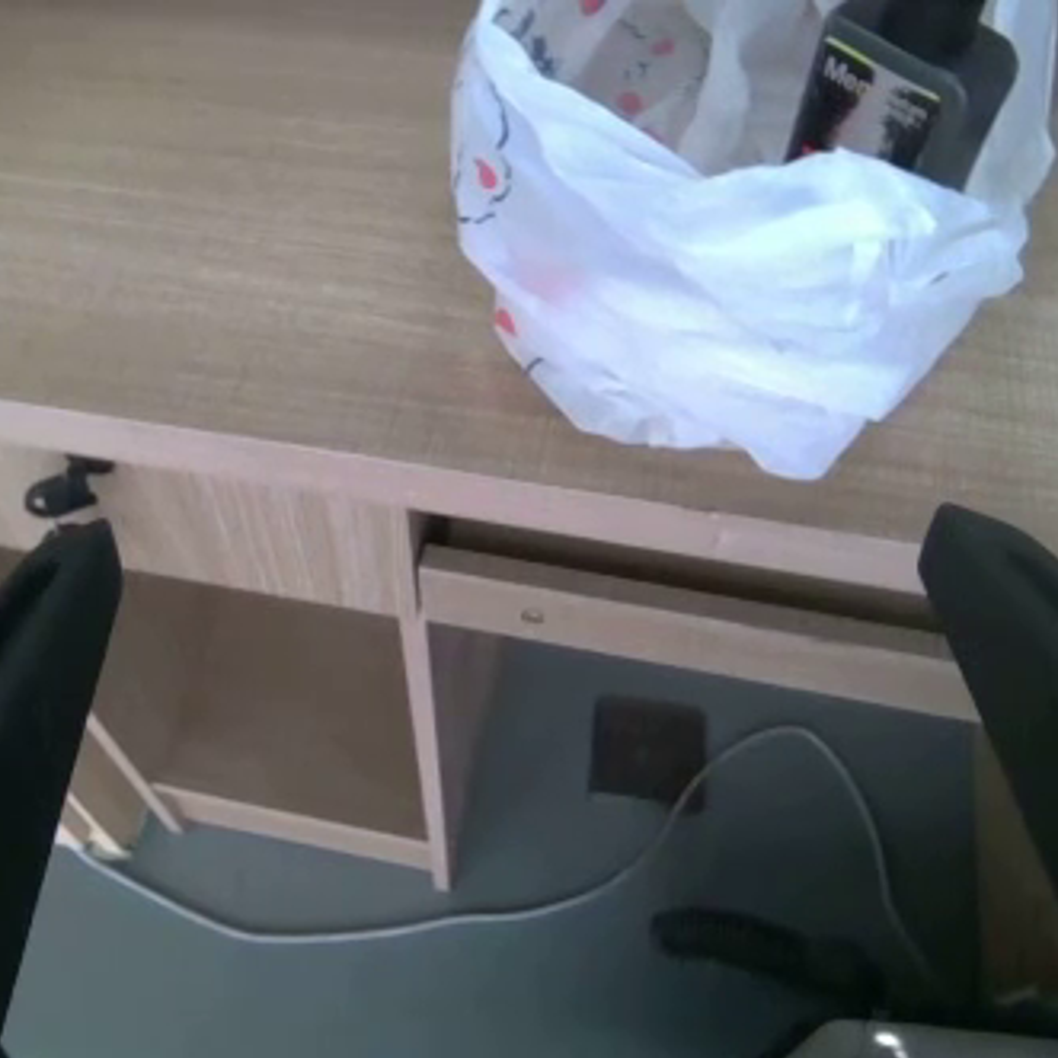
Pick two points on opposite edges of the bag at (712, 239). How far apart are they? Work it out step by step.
True size ≈ 17.8 cm
Endpoints: (461, 239), (1024, 239)
Size in pixels = 1024 − 461 = 563 px
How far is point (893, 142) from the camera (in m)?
0.376
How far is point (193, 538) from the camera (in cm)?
51.1
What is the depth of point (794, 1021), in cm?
95.0
